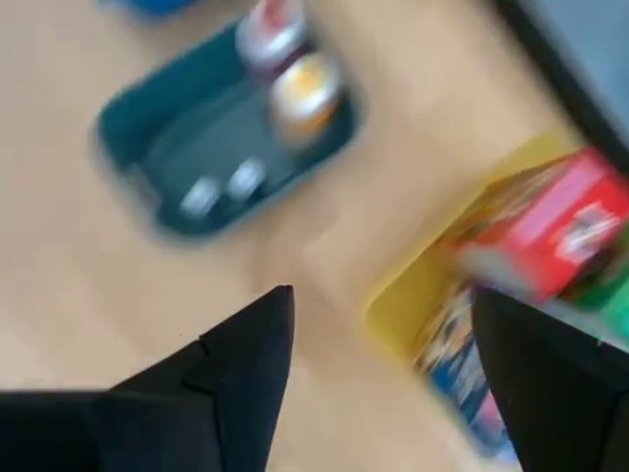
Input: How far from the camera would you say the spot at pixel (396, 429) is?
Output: 12.8 in.
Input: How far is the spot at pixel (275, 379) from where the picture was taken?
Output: 3.4 in.
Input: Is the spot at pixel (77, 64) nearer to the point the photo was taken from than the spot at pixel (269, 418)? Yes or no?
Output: No.
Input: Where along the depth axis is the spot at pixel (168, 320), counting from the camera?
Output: 12.7 in.
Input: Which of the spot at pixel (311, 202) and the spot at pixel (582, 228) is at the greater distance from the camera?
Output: The spot at pixel (311, 202).
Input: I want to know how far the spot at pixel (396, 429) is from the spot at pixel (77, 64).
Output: 14.3 in.
